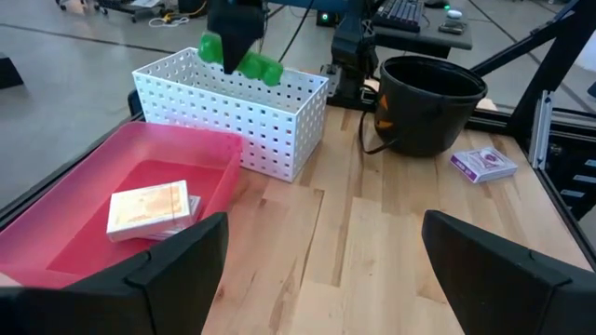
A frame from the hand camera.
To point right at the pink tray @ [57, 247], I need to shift 0.30 meters to the left and 0.15 meters down.
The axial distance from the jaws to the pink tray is 0.20 meters.
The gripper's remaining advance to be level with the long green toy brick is 0.37 meters.
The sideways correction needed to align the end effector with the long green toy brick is 0.08 meters to the left.
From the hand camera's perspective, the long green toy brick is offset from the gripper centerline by 0.05 meters up.
